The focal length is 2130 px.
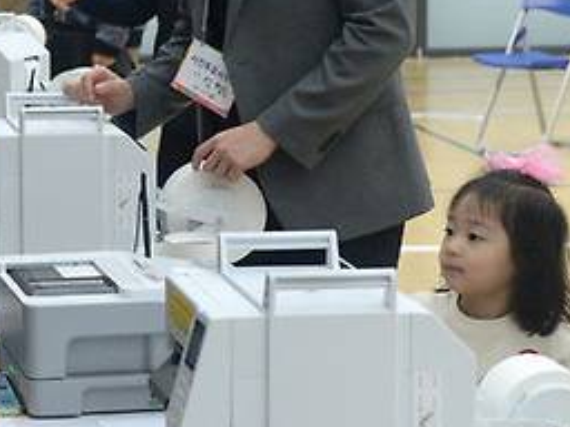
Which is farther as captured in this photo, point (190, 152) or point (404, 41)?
point (190, 152)

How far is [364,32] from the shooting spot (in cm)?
318

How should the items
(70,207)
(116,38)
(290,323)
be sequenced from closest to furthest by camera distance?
(290,323), (70,207), (116,38)

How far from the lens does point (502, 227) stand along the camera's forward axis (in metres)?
3.07

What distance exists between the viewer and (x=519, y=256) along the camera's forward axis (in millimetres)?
3063

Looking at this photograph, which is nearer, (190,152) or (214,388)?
(214,388)

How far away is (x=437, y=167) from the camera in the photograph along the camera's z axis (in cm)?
883

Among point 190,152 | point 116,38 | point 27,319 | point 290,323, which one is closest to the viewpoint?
point 290,323

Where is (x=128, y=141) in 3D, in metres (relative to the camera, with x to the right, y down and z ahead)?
(-0.23, -0.11, 3.18)

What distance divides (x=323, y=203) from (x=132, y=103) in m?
0.52

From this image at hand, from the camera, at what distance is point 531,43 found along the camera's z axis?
12.6 m

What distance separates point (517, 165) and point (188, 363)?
1.43 m

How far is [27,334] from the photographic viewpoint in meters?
2.49

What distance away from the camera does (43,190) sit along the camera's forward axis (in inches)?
124

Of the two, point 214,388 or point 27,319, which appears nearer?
point 214,388

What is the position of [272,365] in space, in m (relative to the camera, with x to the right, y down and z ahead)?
(-0.01, 0.13, 1.89)

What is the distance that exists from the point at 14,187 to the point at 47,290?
0.60m

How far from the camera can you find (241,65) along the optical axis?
3297mm

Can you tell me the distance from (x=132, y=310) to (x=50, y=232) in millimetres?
669

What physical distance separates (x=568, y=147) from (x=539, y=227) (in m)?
6.37

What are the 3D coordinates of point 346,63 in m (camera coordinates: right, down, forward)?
(0.09, -0.22, 3.18)

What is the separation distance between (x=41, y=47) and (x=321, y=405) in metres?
2.56

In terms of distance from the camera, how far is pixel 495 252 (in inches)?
121
